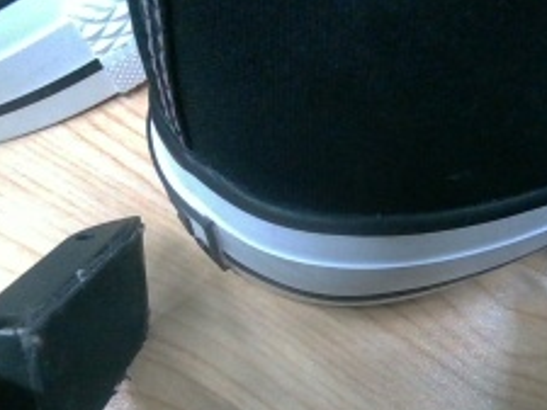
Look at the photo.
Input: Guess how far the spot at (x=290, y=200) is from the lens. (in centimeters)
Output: The camera is 7.6cm from the spot at (x=290, y=200).
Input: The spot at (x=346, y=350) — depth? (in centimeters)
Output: Around 9.8cm.
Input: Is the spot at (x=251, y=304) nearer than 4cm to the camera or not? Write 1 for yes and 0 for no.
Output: 0
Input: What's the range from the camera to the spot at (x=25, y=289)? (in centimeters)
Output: That's 6.9cm.
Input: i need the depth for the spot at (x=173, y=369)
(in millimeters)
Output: It's 99mm away.
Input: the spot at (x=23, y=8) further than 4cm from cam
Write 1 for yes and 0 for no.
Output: 1
